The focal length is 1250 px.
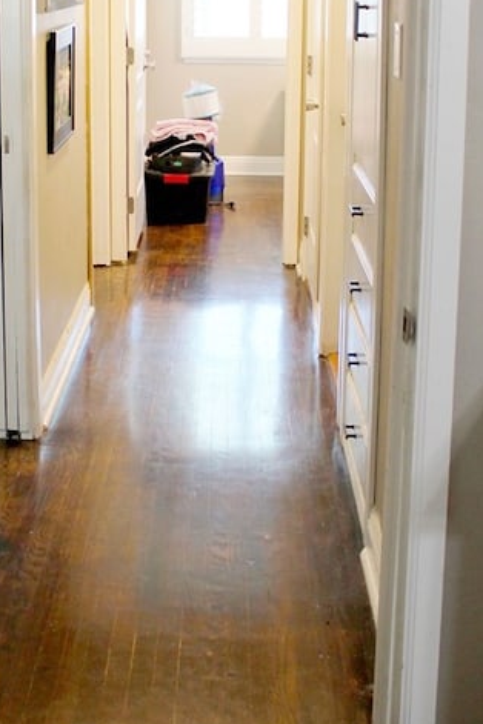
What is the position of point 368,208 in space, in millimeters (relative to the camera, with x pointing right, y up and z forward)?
(329, 400, 3259)

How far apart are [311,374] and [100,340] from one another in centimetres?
91

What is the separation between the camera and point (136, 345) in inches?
197

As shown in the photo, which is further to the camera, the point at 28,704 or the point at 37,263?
the point at 37,263

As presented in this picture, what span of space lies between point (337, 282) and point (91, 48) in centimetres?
190

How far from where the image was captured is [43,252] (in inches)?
163

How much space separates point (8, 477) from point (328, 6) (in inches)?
91.4

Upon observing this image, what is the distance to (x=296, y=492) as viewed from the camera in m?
3.67

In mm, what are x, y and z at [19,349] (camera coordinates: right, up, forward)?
(-686, 37, 3848)

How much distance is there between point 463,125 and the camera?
6.38 feet

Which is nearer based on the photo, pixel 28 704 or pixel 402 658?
pixel 402 658

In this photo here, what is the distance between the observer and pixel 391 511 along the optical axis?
2.24m

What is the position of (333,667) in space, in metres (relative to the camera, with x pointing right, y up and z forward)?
(0.19, -0.65, 2.80)

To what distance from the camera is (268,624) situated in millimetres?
2967

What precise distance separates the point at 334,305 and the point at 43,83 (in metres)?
1.45

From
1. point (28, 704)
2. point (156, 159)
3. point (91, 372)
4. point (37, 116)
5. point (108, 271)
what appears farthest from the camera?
point (156, 159)

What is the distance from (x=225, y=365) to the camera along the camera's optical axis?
4.76 meters

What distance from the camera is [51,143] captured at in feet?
13.6

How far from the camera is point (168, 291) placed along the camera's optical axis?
5826 millimetres

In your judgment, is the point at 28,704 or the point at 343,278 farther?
the point at 343,278

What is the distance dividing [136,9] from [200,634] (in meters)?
4.51

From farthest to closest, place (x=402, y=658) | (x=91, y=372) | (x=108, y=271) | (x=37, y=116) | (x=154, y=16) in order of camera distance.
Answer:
(x=154, y=16) > (x=108, y=271) > (x=91, y=372) > (x=37, y=116) > (x=402, y=658)

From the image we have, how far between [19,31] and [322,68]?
1804mm
